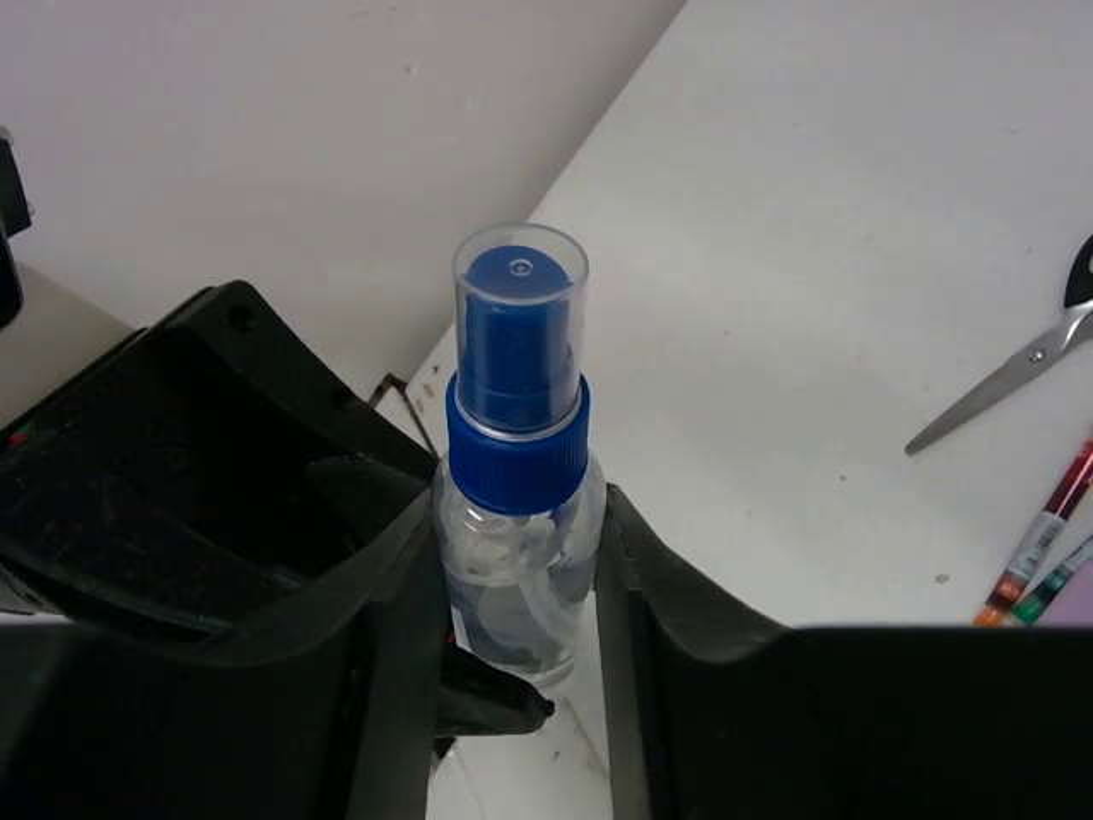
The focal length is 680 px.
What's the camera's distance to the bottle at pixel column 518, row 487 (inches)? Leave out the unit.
4.3

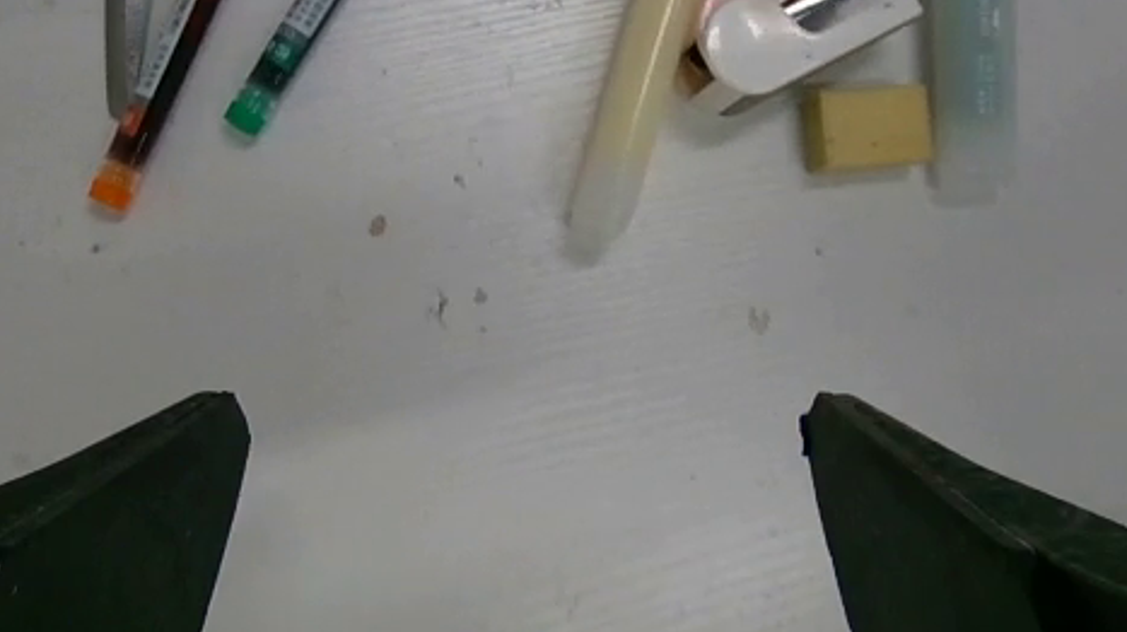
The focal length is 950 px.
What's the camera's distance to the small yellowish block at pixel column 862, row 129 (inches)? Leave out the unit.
10.2

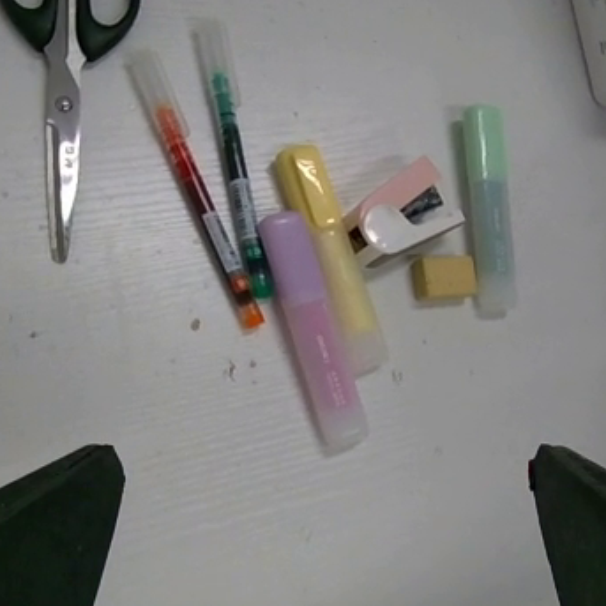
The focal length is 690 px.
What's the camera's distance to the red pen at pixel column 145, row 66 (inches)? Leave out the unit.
12.9

